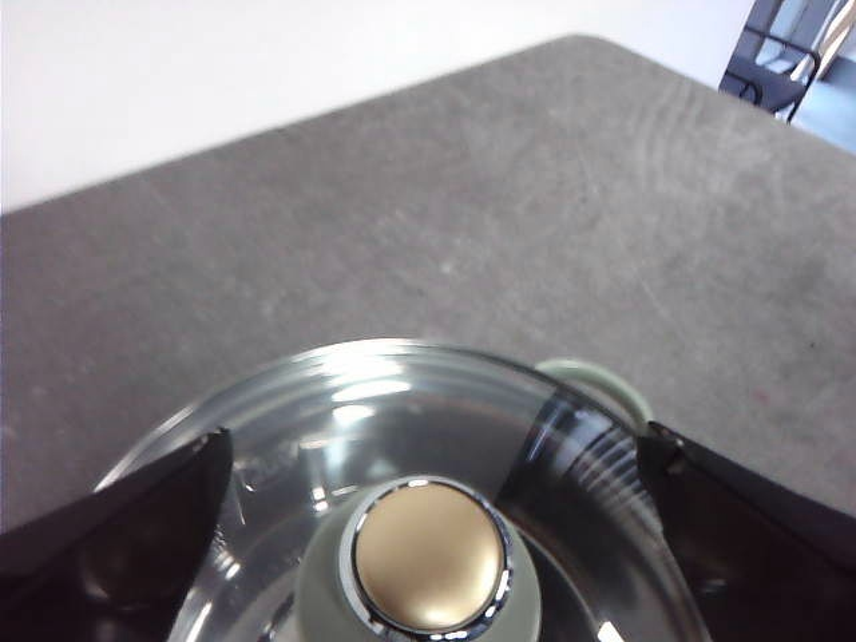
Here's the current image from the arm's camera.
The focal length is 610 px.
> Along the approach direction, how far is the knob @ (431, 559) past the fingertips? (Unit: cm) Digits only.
1.4
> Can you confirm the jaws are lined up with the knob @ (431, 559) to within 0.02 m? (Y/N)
N
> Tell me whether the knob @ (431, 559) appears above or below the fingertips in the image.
below
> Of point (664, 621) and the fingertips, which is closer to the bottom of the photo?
point (664, 621)
